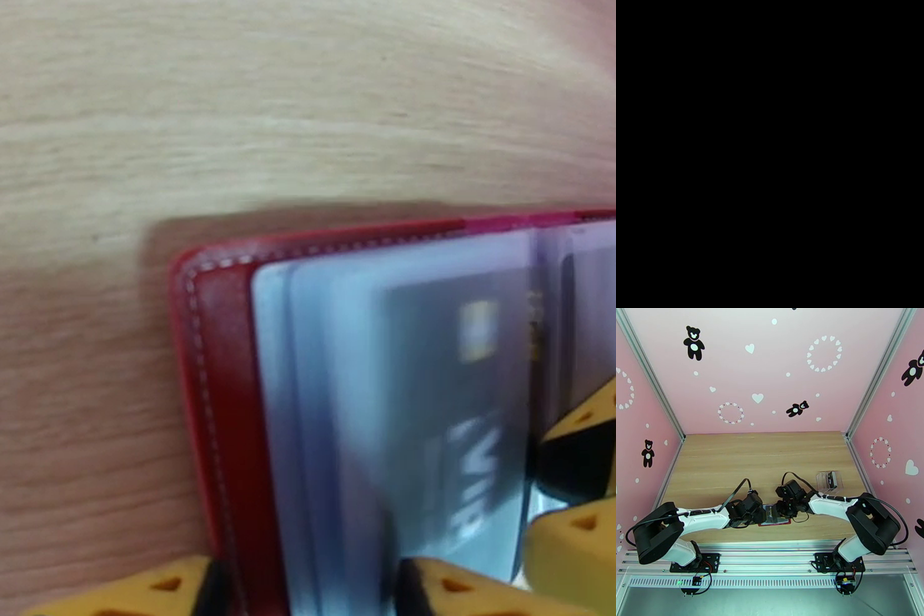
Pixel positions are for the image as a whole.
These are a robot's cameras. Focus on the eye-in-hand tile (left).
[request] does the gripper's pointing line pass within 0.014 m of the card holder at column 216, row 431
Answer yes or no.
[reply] No.
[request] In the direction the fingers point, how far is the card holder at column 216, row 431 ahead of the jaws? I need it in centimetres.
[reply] 0.8
